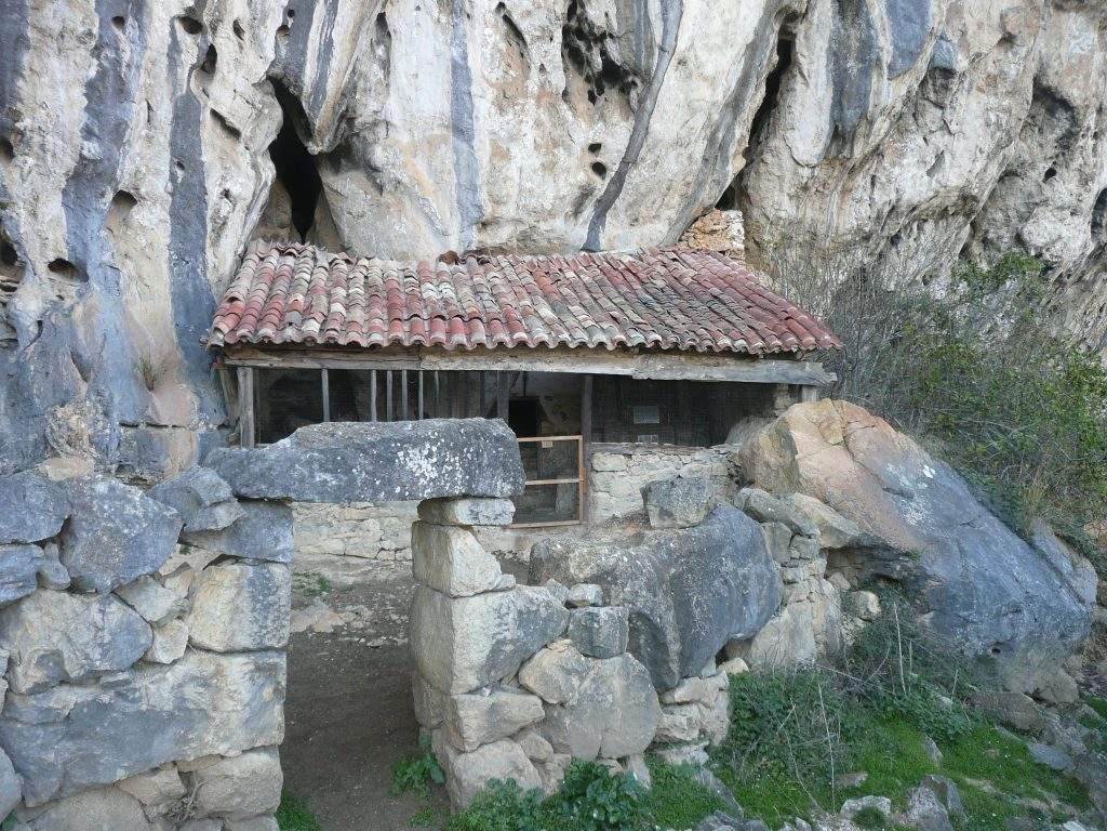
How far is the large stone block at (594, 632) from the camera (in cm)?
409.8
